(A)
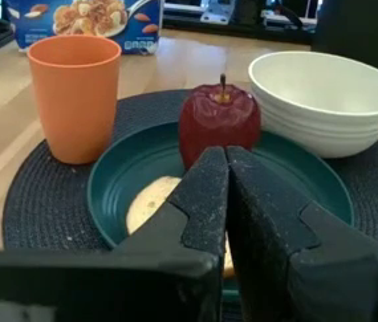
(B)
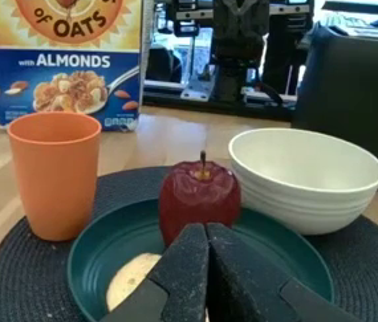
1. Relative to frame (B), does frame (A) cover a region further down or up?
down
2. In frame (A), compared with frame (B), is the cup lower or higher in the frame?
higher
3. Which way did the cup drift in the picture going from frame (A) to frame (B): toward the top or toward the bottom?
toward the bottom
